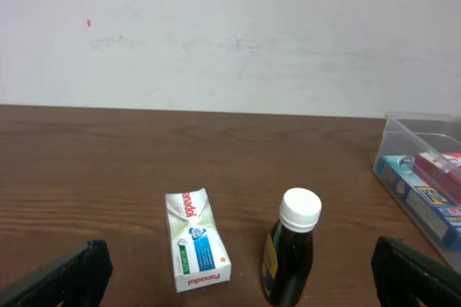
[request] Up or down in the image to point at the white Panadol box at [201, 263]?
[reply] Down
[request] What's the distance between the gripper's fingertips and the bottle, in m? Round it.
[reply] 0.14 m
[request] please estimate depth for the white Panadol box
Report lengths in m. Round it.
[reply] 0.25 m
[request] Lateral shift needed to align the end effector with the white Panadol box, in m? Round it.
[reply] Left: 0.03 m
